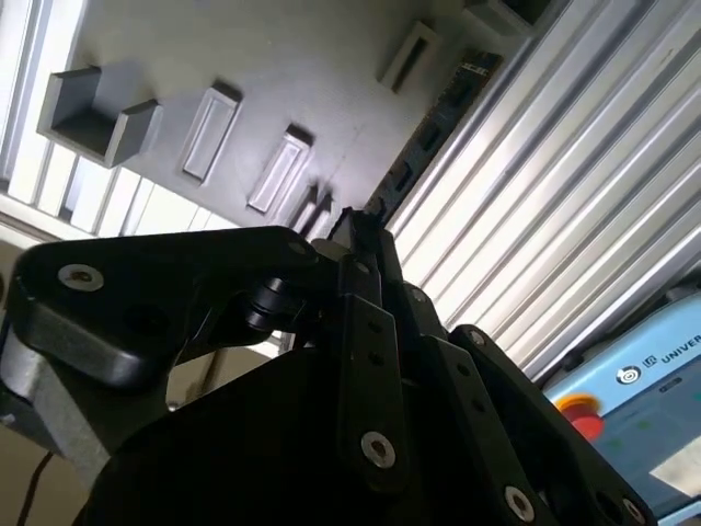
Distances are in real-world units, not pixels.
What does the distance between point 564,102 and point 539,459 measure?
9.23 inches

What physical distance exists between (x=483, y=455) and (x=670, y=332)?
0.311 metres

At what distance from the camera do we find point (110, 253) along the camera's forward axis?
0.079 meters

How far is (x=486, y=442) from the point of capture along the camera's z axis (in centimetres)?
7.2

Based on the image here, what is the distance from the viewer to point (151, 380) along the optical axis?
0.068 meters

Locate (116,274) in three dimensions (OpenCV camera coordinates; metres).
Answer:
(-0.041, 0.002, 0.076)

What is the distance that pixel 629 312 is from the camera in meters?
0.331

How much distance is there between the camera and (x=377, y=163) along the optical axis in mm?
267

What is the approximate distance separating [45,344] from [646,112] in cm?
31.6

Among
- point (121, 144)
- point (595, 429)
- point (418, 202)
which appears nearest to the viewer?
point (121, 144)

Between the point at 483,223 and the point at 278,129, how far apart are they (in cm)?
14.8

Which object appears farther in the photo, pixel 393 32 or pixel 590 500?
pixel 393 32

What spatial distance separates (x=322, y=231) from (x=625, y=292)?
0.761 feet

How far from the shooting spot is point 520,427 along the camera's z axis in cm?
9.4

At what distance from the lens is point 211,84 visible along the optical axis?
0.799ft

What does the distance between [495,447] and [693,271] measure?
332 mm

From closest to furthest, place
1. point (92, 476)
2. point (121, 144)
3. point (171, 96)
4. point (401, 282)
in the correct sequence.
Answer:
point (92, 476) → point (401, 282) → point (121, 144) → point (171, 96)

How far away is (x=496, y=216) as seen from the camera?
29.2 cm

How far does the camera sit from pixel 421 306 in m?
0.120

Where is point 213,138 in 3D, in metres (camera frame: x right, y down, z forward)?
(-0.079, -0.072, 0.252)

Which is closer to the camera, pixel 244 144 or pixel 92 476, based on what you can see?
pixel 92 476

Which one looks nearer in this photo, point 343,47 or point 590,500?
point 590,500

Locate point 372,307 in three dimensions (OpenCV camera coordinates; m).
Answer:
(0.005, 0.010, 0.099)
